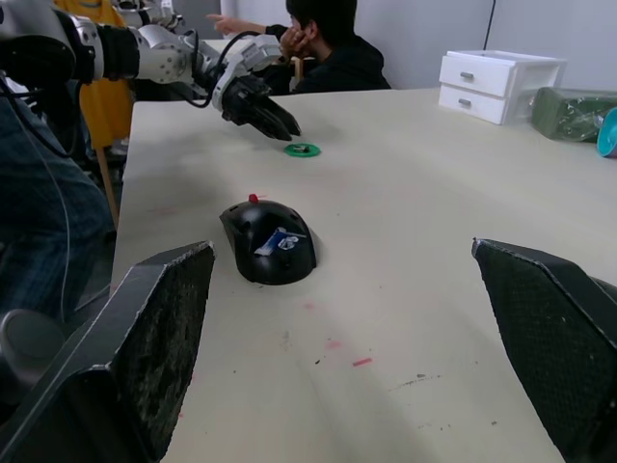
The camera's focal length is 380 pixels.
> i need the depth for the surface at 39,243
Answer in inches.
31 inches or so.
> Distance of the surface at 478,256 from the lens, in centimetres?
That's 10 centimetres.
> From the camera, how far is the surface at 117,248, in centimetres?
Its depth is about 30 centimetres.
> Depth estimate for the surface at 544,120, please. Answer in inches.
It's 25 inches away.
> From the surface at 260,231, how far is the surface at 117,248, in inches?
It comes to 5 inches.
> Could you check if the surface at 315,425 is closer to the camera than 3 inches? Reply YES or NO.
NO
